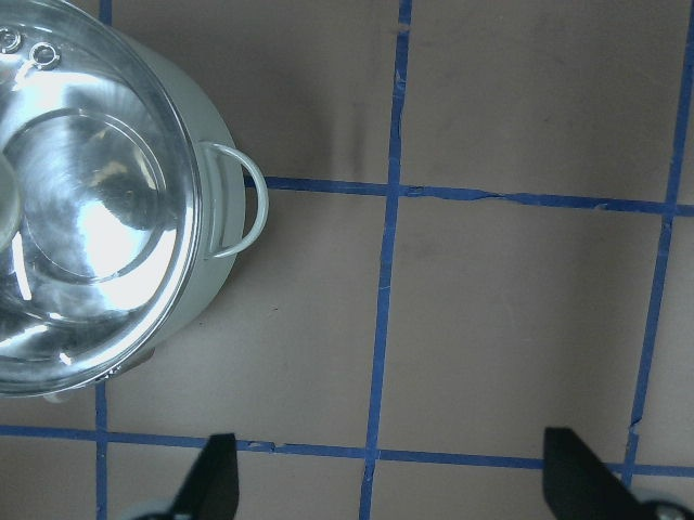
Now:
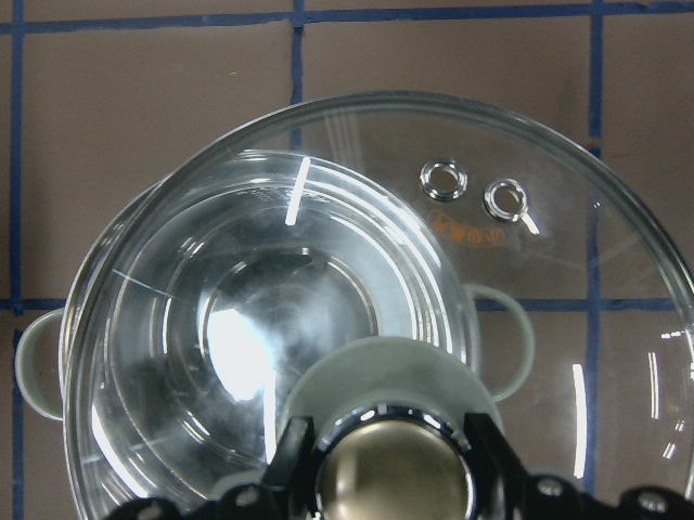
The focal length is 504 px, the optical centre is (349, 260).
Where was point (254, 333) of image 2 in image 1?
out of view
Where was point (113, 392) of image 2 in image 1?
out of view
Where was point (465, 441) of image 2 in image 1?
moved
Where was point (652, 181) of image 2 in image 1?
[457, 71]
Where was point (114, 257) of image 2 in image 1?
out of view
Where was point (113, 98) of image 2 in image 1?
out of view
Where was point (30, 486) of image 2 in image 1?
out of view
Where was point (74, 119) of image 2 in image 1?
out of view
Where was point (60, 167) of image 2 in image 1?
out of view
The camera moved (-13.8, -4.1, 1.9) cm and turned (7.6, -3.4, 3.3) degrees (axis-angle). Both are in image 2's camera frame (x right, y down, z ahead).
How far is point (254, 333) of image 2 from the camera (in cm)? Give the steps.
Same point in image 1: out of view, so can't triangulate
Depth by eye ≈ 28.0 cm
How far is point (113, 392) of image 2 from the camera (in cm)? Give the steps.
Same point in image 1: out of view, so can't triangulate
Depth by eye ≈ 20.2 cm
